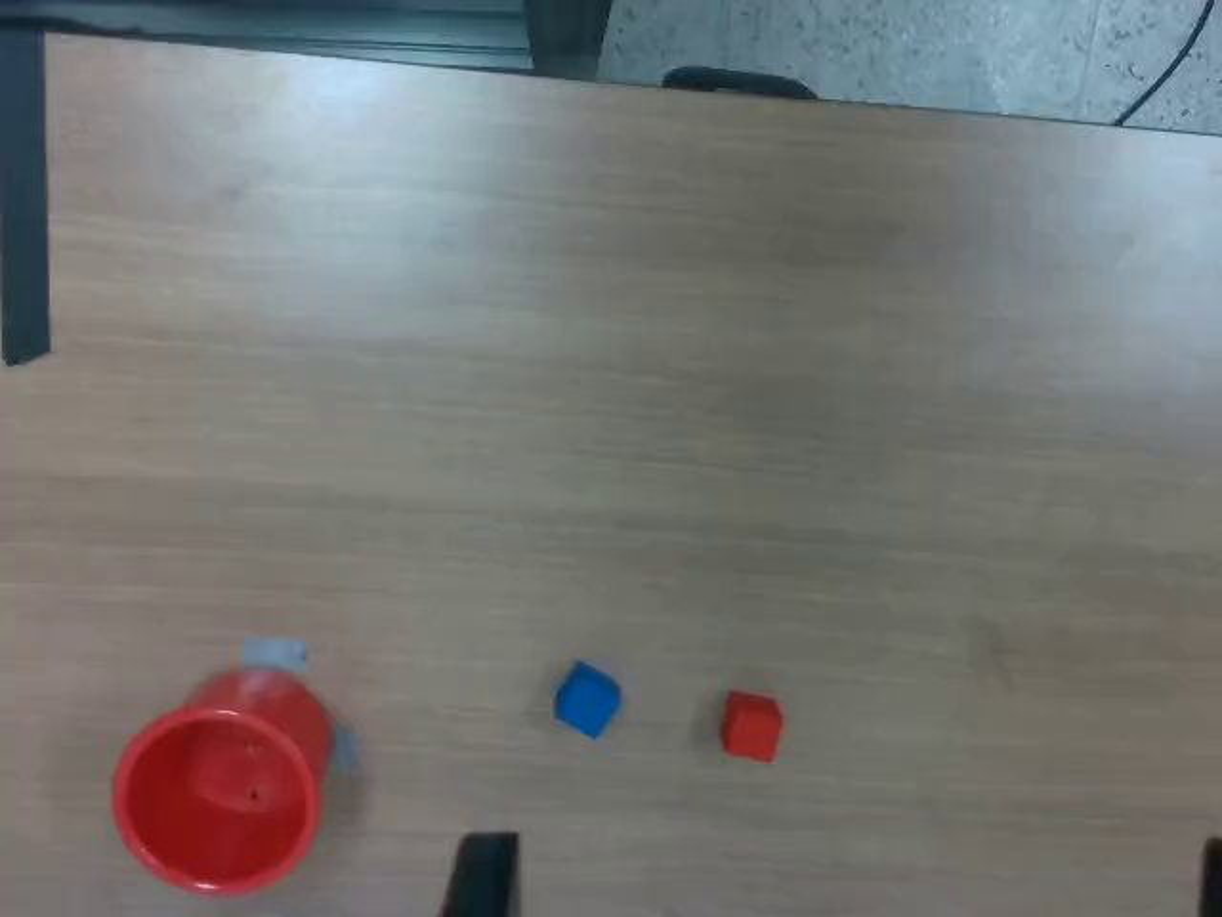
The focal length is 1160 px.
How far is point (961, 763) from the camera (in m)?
0.641
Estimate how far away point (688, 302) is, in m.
0.585
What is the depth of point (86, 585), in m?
0.600
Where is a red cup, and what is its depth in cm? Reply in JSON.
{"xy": [216, 799], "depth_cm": 61.9}
